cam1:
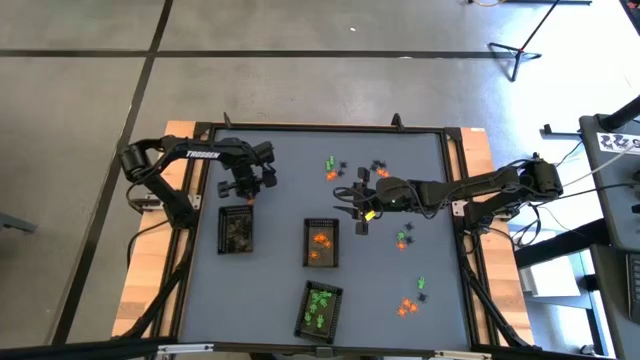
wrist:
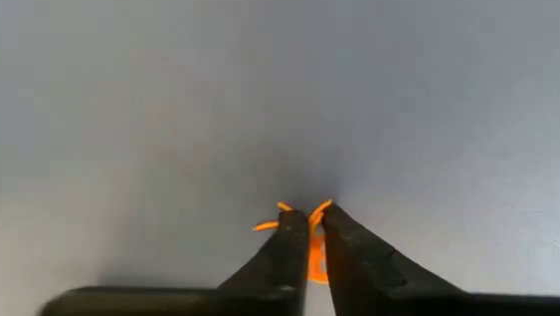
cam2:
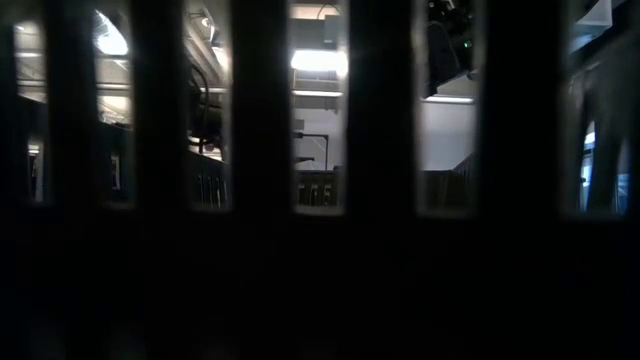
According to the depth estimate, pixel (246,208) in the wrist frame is 105 millimeters from the camera.
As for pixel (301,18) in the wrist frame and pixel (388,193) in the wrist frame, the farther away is pixel (388,193) in the wrist frame.
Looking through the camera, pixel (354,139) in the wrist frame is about 90 millimeters away.
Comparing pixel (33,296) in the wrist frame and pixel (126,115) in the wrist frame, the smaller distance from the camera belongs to pixel (126,115) in the wrist frame.
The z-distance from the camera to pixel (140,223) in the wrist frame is 110 millimeters.
